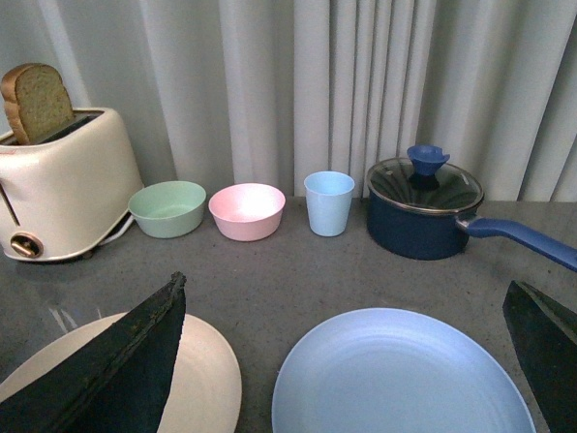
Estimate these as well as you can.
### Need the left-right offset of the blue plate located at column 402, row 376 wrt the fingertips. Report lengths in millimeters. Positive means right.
84

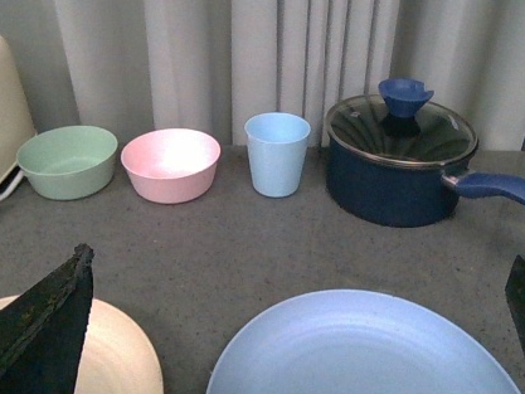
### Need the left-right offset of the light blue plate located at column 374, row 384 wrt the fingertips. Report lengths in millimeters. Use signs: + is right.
83

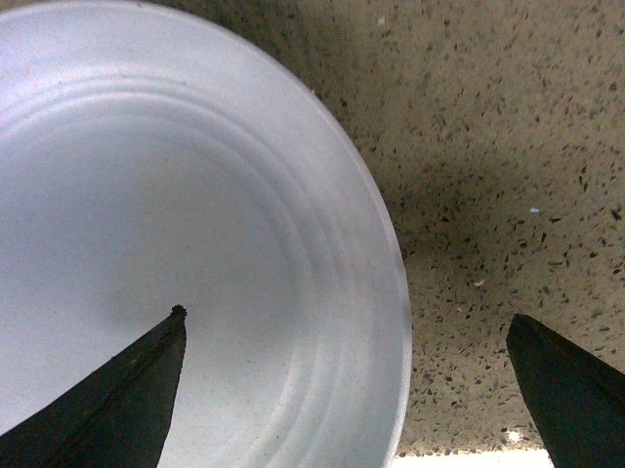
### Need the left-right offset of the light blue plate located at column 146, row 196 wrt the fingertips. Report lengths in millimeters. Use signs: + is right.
-70

